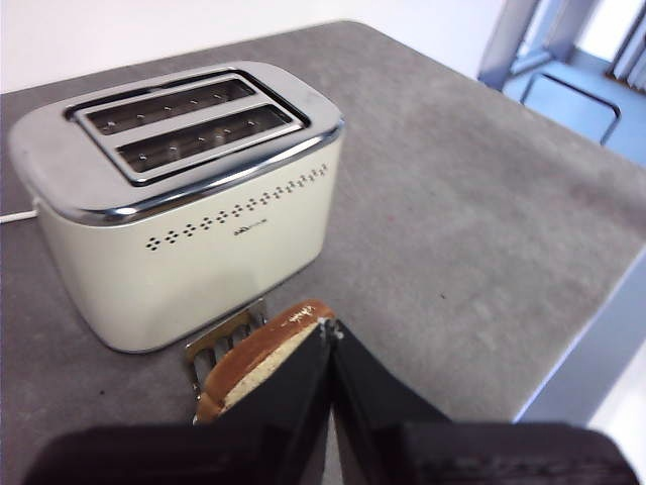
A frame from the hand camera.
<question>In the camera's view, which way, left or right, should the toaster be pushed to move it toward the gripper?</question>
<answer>right</answer>
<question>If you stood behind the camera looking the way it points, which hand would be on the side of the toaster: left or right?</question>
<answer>left</answer>
